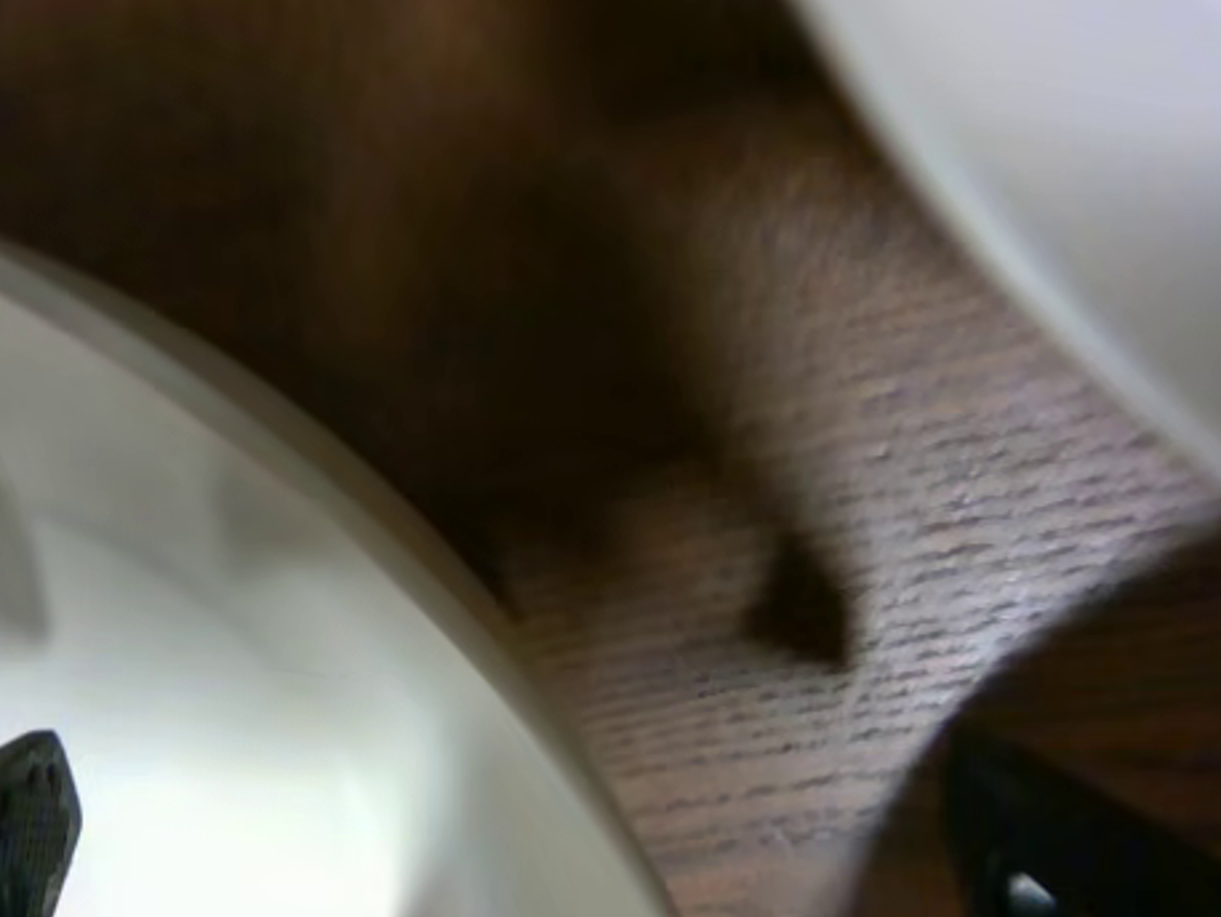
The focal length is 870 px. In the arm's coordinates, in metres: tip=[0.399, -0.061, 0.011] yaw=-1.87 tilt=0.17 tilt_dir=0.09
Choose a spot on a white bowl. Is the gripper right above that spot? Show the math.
White bowl: pixel (6, 529)
Going straight down, the gripper lands at: (497, 690)
Error right in the picture ≈ -0.063 m
Error up in the picture ≈ 0.021 m
Picture right, in the arm's axes = (cos(yaw), sin(yaw)) = (cos(-1.87), sin(-1.87)) = (-0.295, -0.956)
Picture up, in the arm's axes = (-sin(yaw), cos(yaw)) = (0.956, -0.295)
Move = error right × picture right + error up × picture up = -0.063 × (-0.295, -0.956) + 0.021 × (0.956, -0.295) = (0.039, 0.054) m
Goal = tip + move = (0.399, -0.061) + (0.039, 0.054) = (0.438, -0.007) m
Length of the move = √(0.039² + 0.054²) = 0.067 m
Lined up (within 0.02 m)? 0.067 ≥ 0.02, so no
